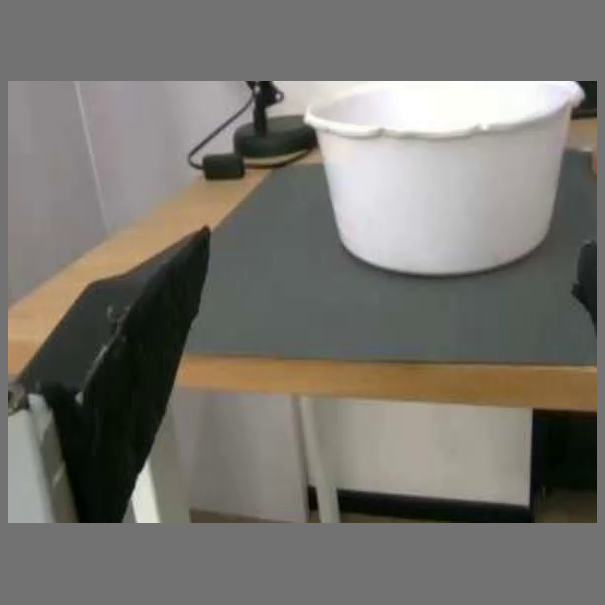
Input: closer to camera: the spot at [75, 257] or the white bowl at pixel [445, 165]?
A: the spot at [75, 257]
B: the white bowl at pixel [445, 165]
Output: B: the white bowl at pixel [445, 165]
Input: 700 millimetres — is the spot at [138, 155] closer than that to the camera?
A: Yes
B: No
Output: B: No
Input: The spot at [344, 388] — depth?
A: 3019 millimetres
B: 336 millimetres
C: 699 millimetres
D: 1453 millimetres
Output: B: 336 millimetres
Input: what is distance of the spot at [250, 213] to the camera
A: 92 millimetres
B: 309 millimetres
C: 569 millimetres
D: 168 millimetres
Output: C: 569 millimetres
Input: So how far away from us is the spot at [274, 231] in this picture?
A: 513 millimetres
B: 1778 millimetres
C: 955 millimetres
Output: A: 513 millimetres
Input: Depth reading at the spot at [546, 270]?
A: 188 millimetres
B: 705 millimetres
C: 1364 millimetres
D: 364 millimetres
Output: D: 364 millimetres
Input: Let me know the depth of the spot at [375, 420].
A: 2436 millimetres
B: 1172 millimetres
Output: B: 1172 millimetres
